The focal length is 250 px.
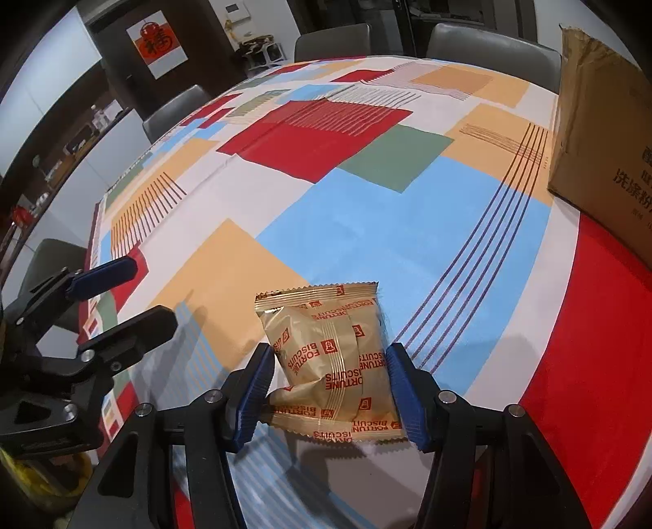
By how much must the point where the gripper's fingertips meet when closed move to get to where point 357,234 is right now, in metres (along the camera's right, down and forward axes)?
(0.019, -0.068, 0.044)

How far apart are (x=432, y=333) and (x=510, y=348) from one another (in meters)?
0.048

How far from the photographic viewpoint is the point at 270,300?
5.11 inches

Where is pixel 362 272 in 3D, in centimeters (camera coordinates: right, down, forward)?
(2.0, -0.5, 15.8)

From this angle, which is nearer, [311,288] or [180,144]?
[311,288]

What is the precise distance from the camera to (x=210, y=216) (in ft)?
0.790

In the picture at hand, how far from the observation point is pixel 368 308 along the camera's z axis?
129 mm

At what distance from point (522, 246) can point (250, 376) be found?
17.9 cm

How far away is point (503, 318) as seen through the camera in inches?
4.64

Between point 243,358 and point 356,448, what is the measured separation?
8.9 cm

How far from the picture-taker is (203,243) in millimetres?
221

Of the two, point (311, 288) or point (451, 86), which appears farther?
point (451, 86)

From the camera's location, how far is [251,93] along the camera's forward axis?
0.532 m

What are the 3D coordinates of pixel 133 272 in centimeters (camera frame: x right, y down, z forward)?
(-14.1, -0.6, 14.1)

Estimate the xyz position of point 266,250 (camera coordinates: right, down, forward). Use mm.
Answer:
(-49, -23, 190)

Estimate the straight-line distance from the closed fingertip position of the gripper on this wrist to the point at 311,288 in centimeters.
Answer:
3.4

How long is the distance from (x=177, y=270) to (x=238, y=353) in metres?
0.123

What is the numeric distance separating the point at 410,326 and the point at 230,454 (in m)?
0.135

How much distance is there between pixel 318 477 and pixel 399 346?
0.276ft

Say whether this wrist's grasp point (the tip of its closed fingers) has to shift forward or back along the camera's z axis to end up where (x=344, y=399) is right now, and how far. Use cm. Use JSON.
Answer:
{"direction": "back", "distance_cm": 3.3}

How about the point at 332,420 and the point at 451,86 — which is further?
the point at 451,86

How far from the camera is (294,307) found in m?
0.124

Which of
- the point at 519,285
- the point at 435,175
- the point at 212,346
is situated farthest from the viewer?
the point at 435,175

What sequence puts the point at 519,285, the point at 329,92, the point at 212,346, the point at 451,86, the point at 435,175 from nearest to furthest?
the point at 519,285
the point at 212,346
the point at 435,175
the point at 451,86
the point at 329,92

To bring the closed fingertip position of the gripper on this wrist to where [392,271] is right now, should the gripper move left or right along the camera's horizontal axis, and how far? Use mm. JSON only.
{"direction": "right", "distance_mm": 38}

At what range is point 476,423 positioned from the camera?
0.207ft

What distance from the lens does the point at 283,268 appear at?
0.582ft
